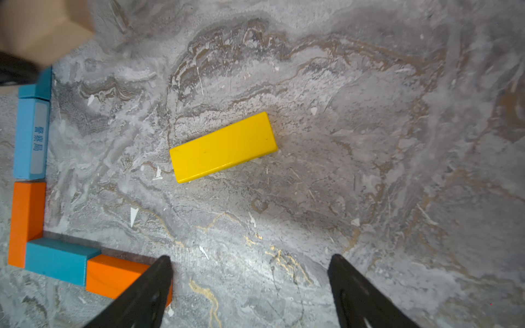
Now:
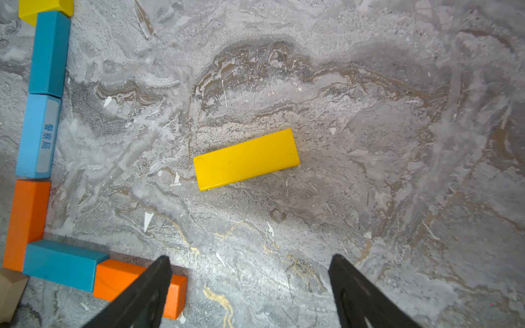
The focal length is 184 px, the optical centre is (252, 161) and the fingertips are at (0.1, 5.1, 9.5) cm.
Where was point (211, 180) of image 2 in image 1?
[188, 171]
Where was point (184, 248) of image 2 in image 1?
[168, 242]
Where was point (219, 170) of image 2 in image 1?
[195, 160]
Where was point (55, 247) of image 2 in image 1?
[52, 244]
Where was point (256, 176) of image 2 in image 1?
[235, 165]
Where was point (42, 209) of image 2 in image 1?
[39, 209]
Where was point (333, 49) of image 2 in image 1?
[311, 20]
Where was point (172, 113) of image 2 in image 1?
[150, 106]
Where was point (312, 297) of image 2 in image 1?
[298, 290]
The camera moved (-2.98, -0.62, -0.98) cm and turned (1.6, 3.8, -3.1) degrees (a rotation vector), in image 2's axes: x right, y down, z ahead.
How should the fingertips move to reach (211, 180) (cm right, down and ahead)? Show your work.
In image 1: (188, 171)
Lens distortion: small
With the camera's turn undone = (188, 171) rotated by (-1.6, -3.8, 3.1) degrees = (173, 173)
Parallax in x = 173 - 211 = -38 px
Pixels from centre = 173 - 252 = -79 px
Depth = (focal length · move right - pixels from centre · move ahead) / parallax = (184 · (-2.98) - (-79) · (-0.98)) / (-38) = (-548.32 - 77.42) / (-38) = -625.74 / (-38) = 16.5 cm
Right of the camera ≈ -3.6 cm
Down from the camera ≈ 1.5 cm
From the fingertips = (right, down, depth) - fingertips = (-3.6, 1.5, 16.5) - (0.1, 5.1, 9.5) = (-3.7, -3.6, 7.0) cm
Between the fingers? no
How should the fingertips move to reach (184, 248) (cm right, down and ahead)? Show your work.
In image 1: (168, 242)
Lens distortion: small
With the camera's turn undone = (168, 242) rotated by (-1.6, -3.8, 3.1) degrees = (147, 246)
Parallax in x = 147 - 184 = -37 px
Pixels from centre = 147 - 252 = -105 px
Depth = (focal length · move right - pixels from centre · move ahead) / parallax = (184 · (-2.98) - (-105) · (-0.98)) / (-37) = (-548.32 - 102.9) / (-37) = -651.22 / (-37) = 17.6 cm
Right of the camera ≈ -6.5 cm
Down from the camera ≈ 7.8 cm
From the fingertips = (right, down, depth) - fingertips = (-6.5, 7.8, 17.6) - (0.1, 5.1, 9.5) = (-6.6, 2.7, 8.1) cm
Between the fingers? no
